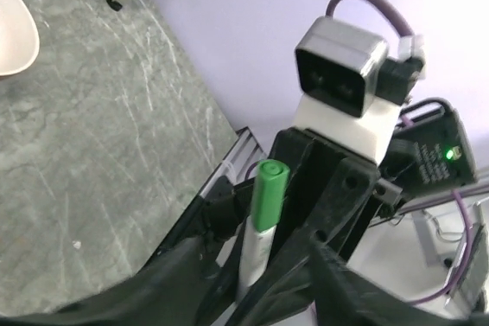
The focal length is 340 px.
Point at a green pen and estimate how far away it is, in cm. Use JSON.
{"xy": [271, 179], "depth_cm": 12.7}
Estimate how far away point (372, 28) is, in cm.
59.3
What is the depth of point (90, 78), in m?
0.420
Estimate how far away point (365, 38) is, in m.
0.160
